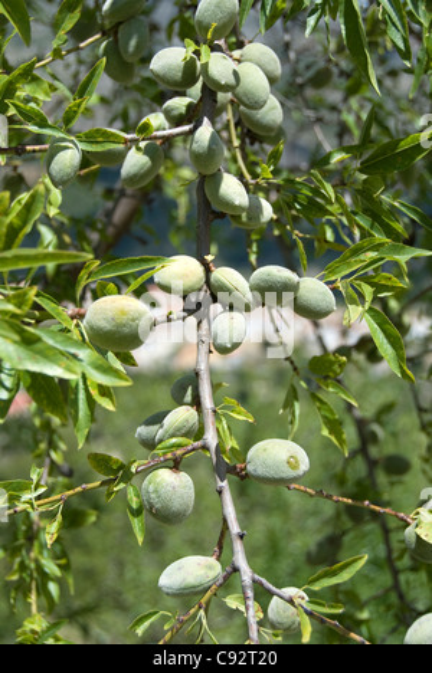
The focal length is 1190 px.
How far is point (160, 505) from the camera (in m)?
0.632
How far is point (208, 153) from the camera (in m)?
0.671
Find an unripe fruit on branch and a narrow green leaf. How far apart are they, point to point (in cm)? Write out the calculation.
Unripe fruit on branch: pixel (118, 322), depth ≈ 60.9 cm
Narrow green leaf: pixel (388, 342), depth ≈ 66.5 cm
Difference across the image ≈ 14.6 cm
Depth difference = 66.5 − 60.9 = 5.6 cm
Total distance = √(difference across the image² + depth difference²) = √(14.6² + 5.6²) = 15.6 cm
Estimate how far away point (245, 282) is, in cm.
66.5
